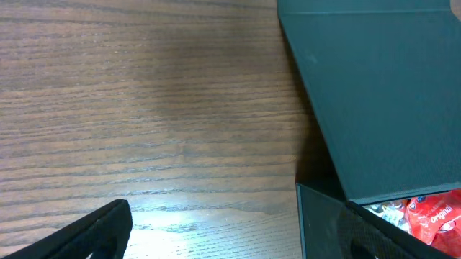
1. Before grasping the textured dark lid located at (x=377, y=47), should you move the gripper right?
Yes
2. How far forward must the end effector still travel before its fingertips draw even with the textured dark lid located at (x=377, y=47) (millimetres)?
162
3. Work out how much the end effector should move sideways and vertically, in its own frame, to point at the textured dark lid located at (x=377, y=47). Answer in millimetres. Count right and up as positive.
138, 45
